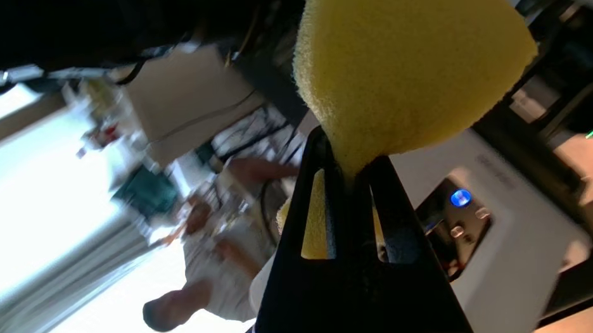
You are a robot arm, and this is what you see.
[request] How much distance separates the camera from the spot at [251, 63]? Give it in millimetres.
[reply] 509 millimetres.
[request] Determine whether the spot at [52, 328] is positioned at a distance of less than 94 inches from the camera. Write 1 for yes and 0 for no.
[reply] 0
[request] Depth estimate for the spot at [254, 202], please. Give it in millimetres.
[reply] 1963 millimetres.
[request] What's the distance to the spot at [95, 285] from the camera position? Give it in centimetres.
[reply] 452.7 centimetres.
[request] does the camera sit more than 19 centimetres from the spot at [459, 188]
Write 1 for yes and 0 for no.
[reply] 1
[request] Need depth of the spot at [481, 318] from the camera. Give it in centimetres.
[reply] 25.3 centimetres.
